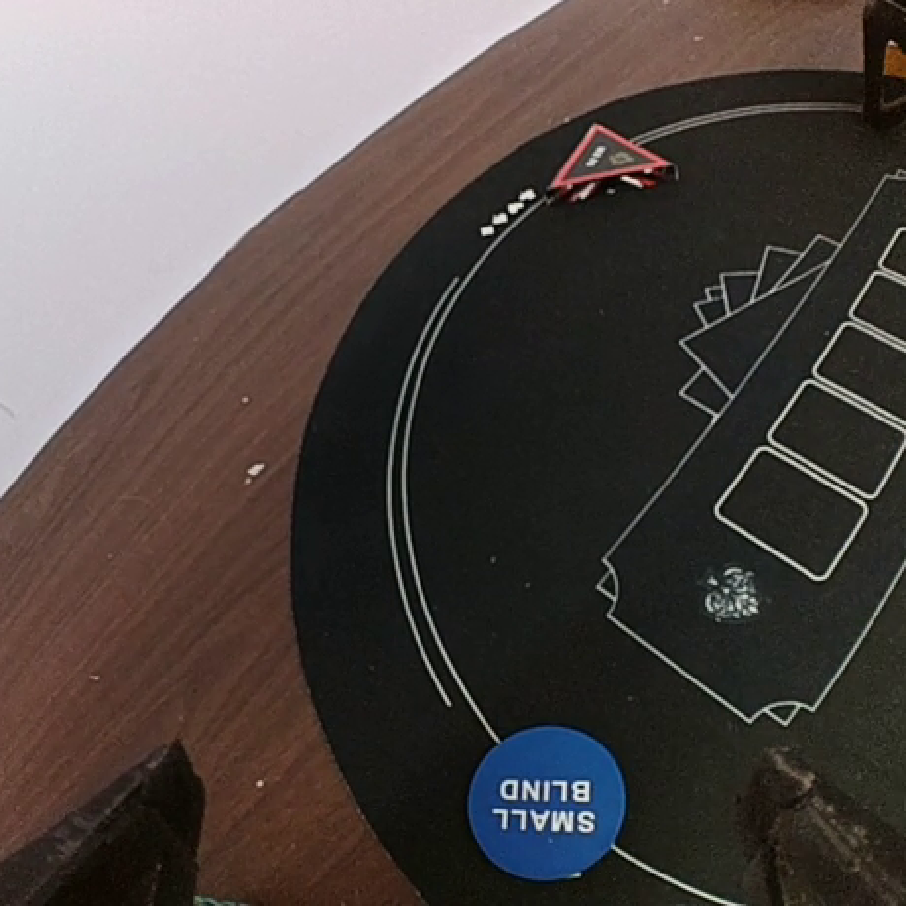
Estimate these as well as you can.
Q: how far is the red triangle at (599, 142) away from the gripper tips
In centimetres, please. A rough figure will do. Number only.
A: 33
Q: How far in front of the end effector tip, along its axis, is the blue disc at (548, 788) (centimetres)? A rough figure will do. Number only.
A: 6
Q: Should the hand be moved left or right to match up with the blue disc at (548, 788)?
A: right
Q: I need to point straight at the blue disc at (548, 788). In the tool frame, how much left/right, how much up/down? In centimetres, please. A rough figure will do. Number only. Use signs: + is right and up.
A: [2, -8]
